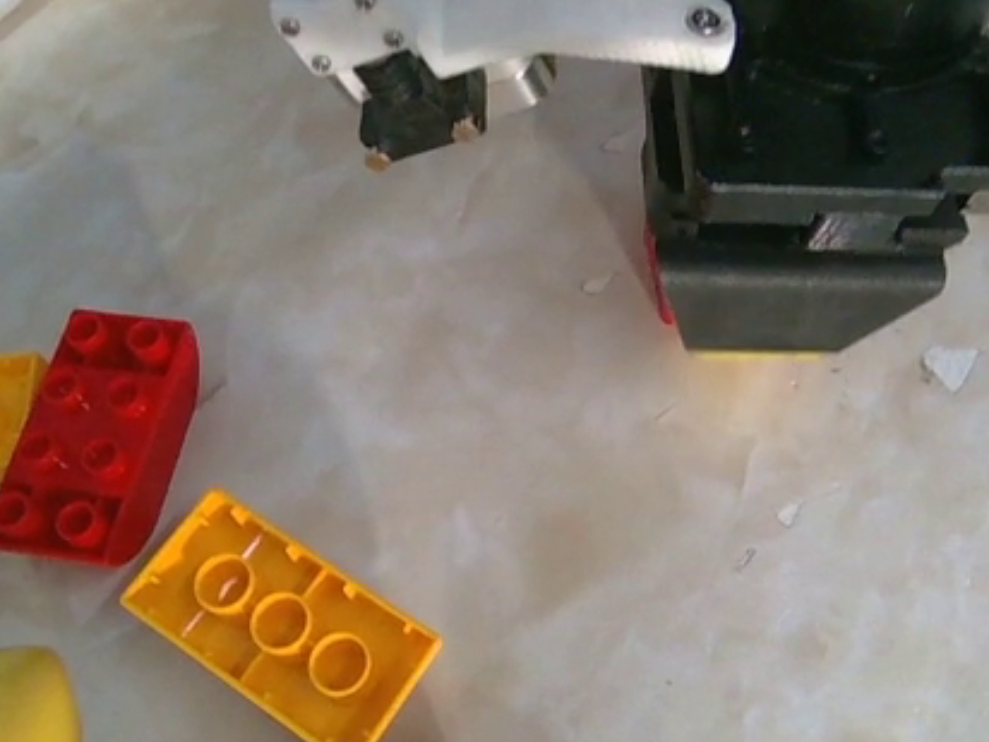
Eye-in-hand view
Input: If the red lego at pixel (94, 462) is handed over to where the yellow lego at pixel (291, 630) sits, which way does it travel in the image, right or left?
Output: right
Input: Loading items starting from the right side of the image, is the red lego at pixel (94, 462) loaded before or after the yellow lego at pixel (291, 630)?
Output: after
